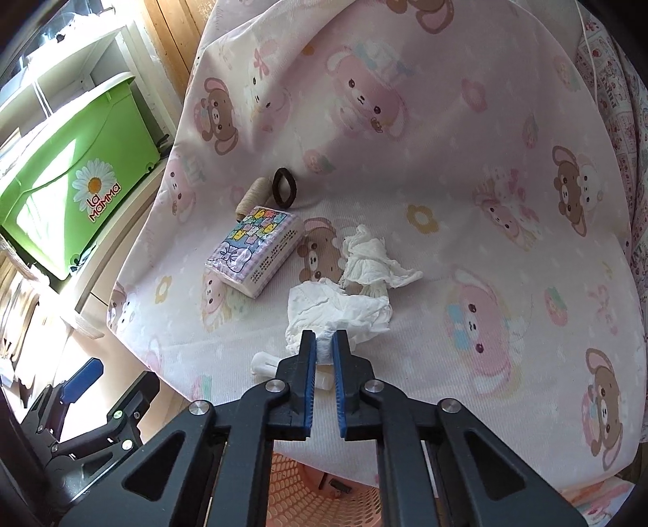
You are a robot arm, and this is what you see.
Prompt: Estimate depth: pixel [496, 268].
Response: 154 millimetres.

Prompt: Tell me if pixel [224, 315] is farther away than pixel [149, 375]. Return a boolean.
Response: True

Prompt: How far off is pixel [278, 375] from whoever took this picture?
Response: 91 millimetres.

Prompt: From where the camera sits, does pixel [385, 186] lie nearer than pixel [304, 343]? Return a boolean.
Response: False

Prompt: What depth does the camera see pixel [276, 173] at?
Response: 241 millimetres.

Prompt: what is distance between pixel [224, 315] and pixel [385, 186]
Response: 181 millimetres.

